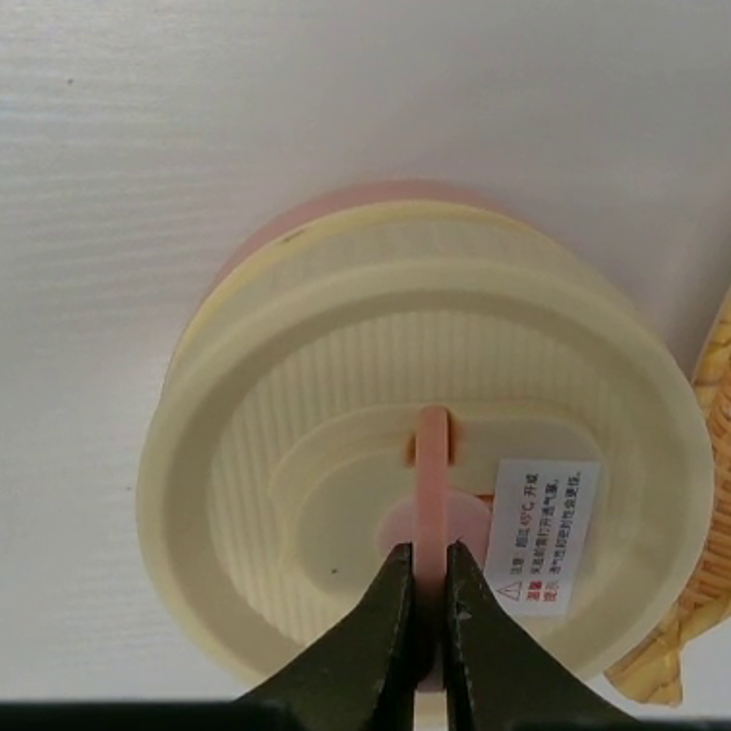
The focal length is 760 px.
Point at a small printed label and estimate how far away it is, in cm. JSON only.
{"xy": [546, 496], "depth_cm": 15.0}
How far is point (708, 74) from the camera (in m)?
0.191
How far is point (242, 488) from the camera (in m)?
0.145
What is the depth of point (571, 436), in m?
0.144
